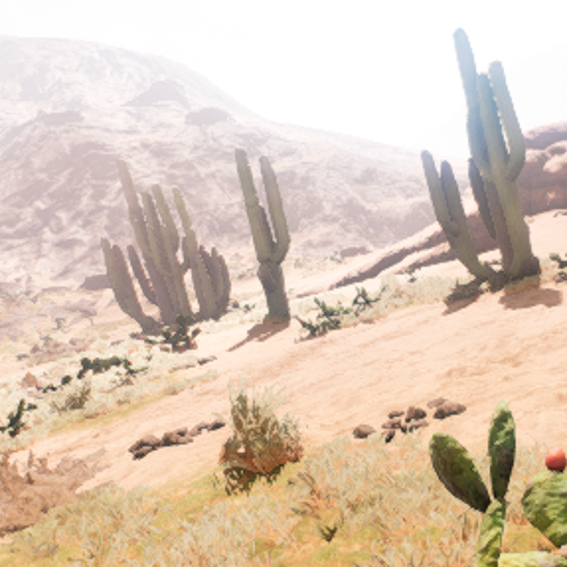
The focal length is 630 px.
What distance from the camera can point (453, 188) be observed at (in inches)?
373

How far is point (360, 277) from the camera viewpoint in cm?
1819

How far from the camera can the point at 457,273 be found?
42.5 ft

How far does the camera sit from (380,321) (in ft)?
29.8

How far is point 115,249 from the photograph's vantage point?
21.2 m

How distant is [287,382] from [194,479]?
2413mm

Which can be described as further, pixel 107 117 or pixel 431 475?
pixel 107 117

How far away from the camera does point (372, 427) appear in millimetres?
3781

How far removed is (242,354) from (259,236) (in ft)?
12.8

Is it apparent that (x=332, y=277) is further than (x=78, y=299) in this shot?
No

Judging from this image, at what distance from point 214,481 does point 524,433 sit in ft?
5.78

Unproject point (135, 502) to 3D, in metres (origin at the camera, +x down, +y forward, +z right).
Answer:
(1.15, 3.42, -0.74)

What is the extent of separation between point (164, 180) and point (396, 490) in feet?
186

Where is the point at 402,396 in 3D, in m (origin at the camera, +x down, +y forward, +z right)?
(0.81, 4.44, 0.87)

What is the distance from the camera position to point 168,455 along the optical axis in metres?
4.65

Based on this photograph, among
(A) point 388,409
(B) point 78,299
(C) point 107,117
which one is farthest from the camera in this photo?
(C) point 107,117

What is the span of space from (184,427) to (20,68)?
90.7 m

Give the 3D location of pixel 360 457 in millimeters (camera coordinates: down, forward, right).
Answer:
(929, 3309, 427)

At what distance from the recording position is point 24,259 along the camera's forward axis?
171 ft

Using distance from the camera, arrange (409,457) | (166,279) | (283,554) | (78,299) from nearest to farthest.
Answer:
(283,554) → (409,457) → (166,279) → (78,299)

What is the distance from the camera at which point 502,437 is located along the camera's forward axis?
1419 millimetres

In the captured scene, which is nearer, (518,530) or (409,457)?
(518,530)

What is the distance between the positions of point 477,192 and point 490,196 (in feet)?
2.07
